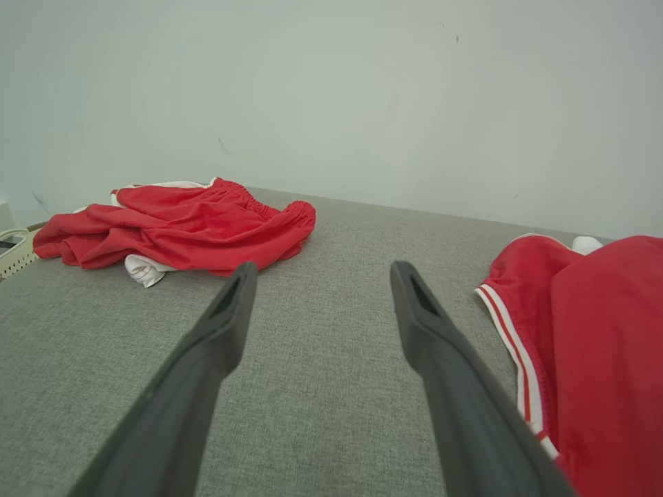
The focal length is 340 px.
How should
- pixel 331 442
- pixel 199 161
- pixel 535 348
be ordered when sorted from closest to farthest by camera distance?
pixel 331 442 < pixel 535 348 < pixel 199 161

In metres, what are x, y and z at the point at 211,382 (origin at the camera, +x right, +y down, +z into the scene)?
(-0.027, 0.030, 0.075)

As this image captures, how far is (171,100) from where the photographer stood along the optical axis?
594mm

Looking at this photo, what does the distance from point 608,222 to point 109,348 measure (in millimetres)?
796

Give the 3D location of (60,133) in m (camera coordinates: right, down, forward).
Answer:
(-0.550, -0.233, 0.637)

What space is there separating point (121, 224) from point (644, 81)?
766 mm

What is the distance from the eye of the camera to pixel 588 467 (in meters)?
0.181

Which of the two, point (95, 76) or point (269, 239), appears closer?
point (269, 239)

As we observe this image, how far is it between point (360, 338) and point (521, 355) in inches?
4.50

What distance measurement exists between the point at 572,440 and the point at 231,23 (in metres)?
0.663

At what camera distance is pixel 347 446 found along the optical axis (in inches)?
7.36

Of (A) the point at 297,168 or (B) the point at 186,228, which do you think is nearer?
(B) the point at 186,228

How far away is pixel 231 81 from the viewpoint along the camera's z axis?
0.573 metres

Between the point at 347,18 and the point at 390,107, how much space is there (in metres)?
0.154

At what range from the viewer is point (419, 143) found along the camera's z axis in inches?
23.48

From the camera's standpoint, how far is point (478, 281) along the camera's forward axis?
12.45 inches

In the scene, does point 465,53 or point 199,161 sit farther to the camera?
point 199,161

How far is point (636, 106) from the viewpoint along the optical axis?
1.787 feet

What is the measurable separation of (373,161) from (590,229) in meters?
0.430

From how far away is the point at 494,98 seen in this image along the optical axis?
55.6 cm

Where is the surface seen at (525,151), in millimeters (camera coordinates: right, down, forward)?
(336, -169, 591)

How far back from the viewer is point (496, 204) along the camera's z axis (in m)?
0.638

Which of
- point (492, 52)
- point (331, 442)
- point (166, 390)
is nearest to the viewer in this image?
point (166, 390)
